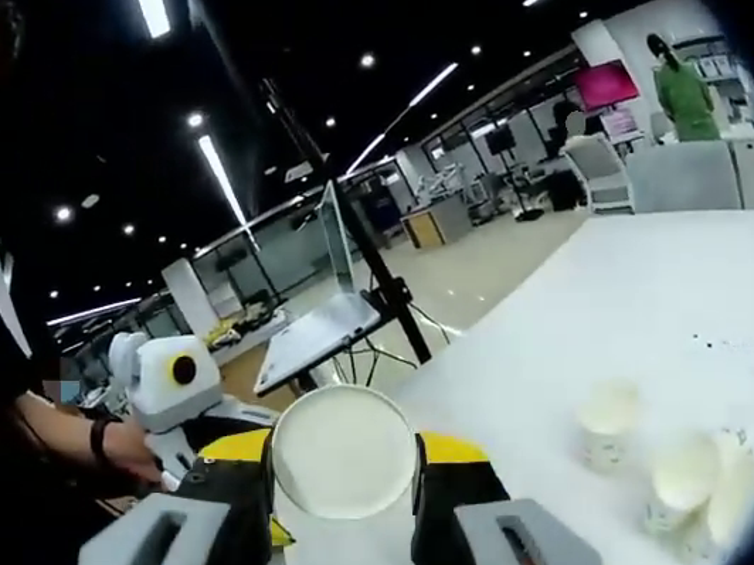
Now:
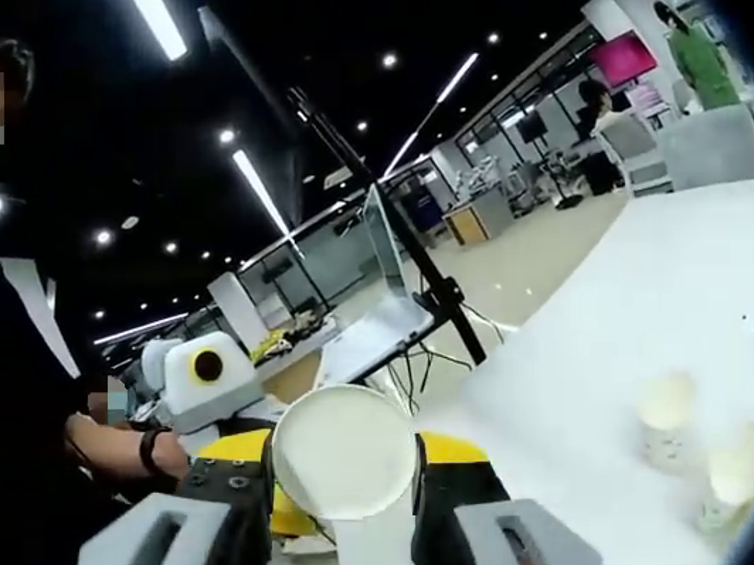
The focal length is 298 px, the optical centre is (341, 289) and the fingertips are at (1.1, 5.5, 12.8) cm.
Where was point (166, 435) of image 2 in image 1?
[119, 427]
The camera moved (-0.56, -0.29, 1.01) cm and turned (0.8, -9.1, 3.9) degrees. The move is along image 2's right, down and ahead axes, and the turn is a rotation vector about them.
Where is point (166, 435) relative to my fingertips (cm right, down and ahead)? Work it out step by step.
In image 1: (119, 427)
Lens distortion: too large to triangulate
Depth ≈ 24.2 cm
Right of the camera ≈ -18.1 cm
Down from the camera ≈ 15.1 cm
Offset = (right, down, depth) − fingertips = (-18.1, 15.1, 24.2) − (1.1, 5.5, 12.8) = (-19.2, 9.6, 11.4) cm
Between the fingers? no
